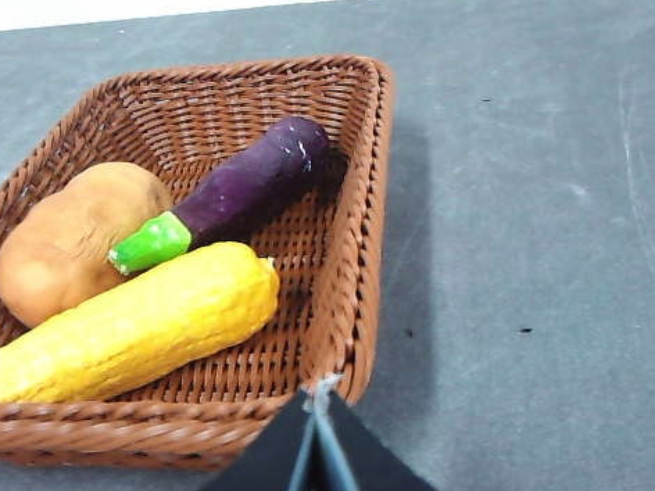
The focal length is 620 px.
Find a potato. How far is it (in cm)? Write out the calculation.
Location: (52, 265)
Edges: (1, 297), (162, 183)
Size in pixels = √((162 - 1)² + (297 - 183)²) = 197 px
Real size ≈ 8.7 cm
Distance from the camera = focal length × real size / size in pixels = 620 × 8.7 / 197 = 27.4 cm
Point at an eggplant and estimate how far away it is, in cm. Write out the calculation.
Location: (249, 189)
Edges: (204, 178), (246, 235)
Size in pixels = √((246 - 204)² + (235 - 178)²) = 71 px
Real size ≈ 3.3 cm
Distance from the camera = focal length × real size / size in pixels = 620 × 3.3 / 71 = 28.8 cm
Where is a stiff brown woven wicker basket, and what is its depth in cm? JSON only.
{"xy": [175, 119], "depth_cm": 41.2}
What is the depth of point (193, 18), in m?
0.701
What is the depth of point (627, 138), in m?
0.399
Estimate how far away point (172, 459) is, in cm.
21.5
